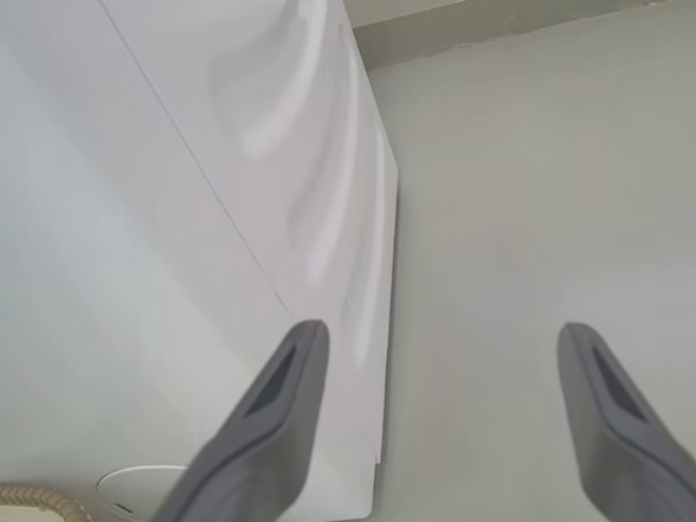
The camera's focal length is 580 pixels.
The estimated distance from the point at (291, 76) to the washing machine at (24, 175) is 23 cm.
The estimated distance from the point at (520, 359) to the point at (491, 91) is 48 cm.
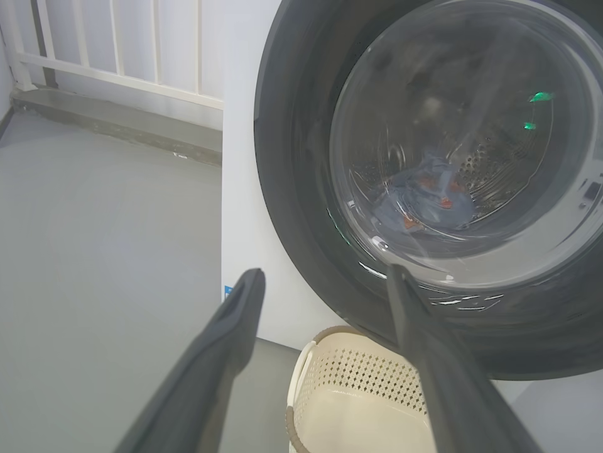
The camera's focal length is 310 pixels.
The estimated distance from the point at (338, 123) to the point at (508, 303) is 35 cm.
The estimated distance from the point at (87, 26) to the point at (280, 90) is 126 cm.
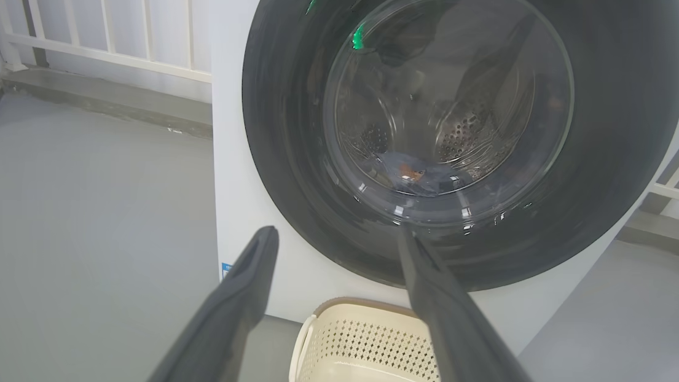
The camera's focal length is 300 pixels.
The estimated distance from the white railing at (107, 31) to the point at (91, 231) is 83 cm.
The estimated distance from the point at (116, 98) to the point at (432, 204) is 130 cm.
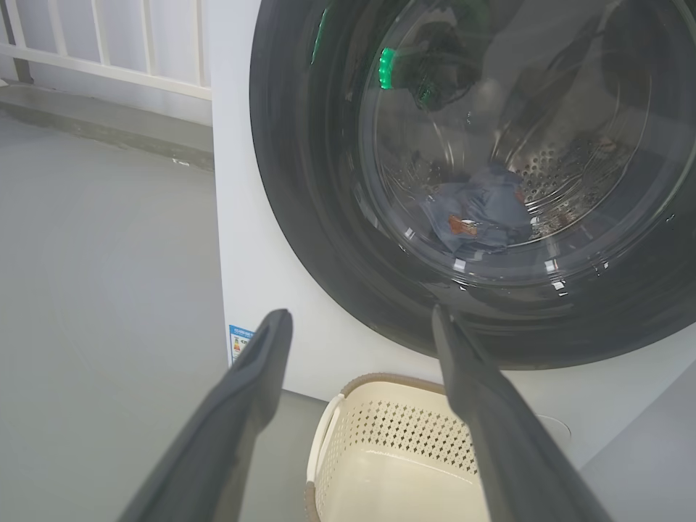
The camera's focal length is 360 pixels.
The estimated distance from the white railing at (100, 39) to the point at (346, 394) is 131 cm.
The estimated distance from the point at (49, 500) to the glossy black washing machine door at (315, 217) is 47 cm.
